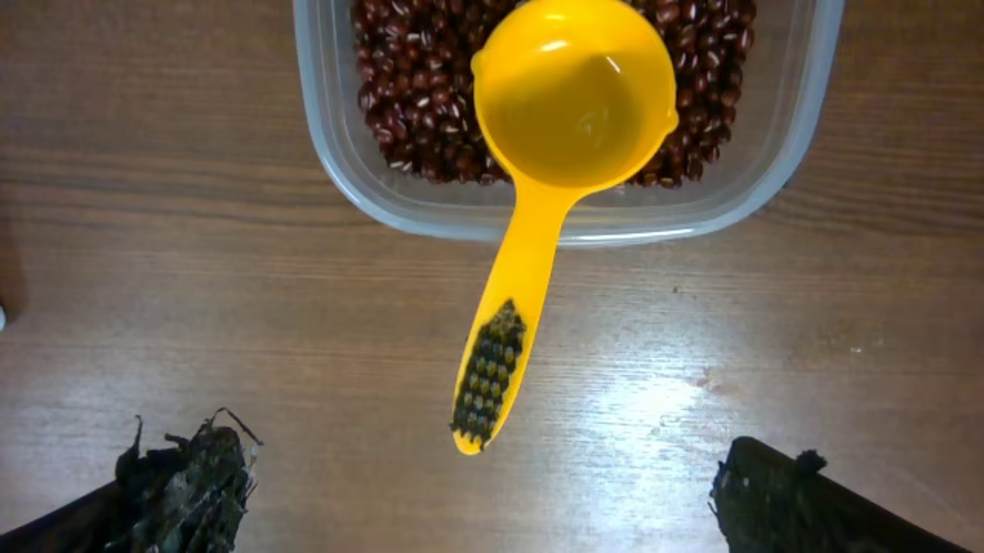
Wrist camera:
Q1. In the end effector frame, what up/down move lines me up with the yellow scoop?
A1. In gripper coordinates, the vertical delta from the gripper's pointing axis to the yellow scoop is 6.0 centimeters up.

Q2. From the fingertips, how far forward (along the gripper axis) is the yellow scoop?
A2. Depth-wise, along the approach, the yellow scoop lies in front of the fingers by 10.2 centimeters.

Q3. How far should you strafe to line up with the yellow scoop?
A3. The lateral shift required before the jaws line up with the yellow scoop is 2.8 centimeters to the right.

